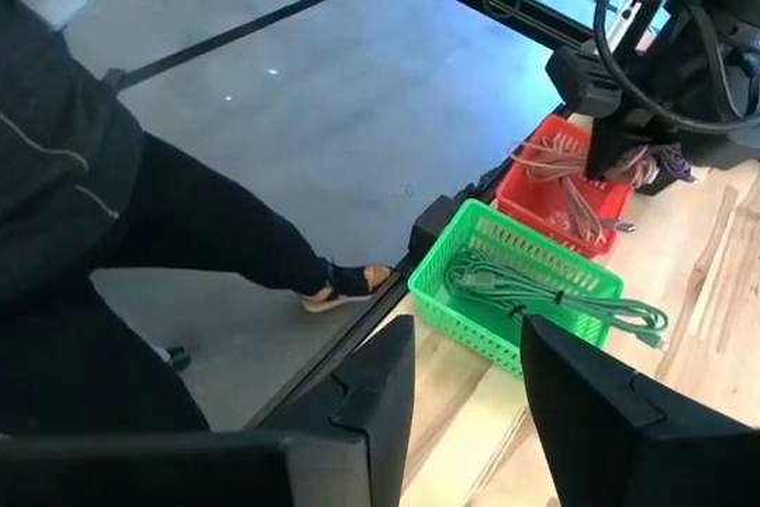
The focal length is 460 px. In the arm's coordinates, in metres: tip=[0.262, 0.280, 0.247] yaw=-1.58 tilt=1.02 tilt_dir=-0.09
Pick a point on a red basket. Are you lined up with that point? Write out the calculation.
Red basket: at (555, 172)
Spot straight below the gripper: below the image
Offset right in the image ≈ 0.145 m
Offset up in the image ≈ 0.304 m
Image right, in the arm's axes = (cos(yaw), sin(yaw)) = (cos(-1.58), sin(-1.58)) = (-0.009, -1.000)
Image up, in the arm's axes = (-sin(yaw), cos(yaw)) = (1.000, -0.009)
Move = offset right × image right + offset up × image up = 0.145 × (-0.009, -1.000) + 0.304 × (1.000, -0.009) = (0.303, -0.148) m
New position = tip + move = (0.262, 0.280) + (0.303, -0.148) = (0.565, 0.132) m
Distance to move = √(0.303² + (-0.148)²) = 0.337 m
Lined up (within 0.02 m)? 0.337 ≥ 0.02, so no
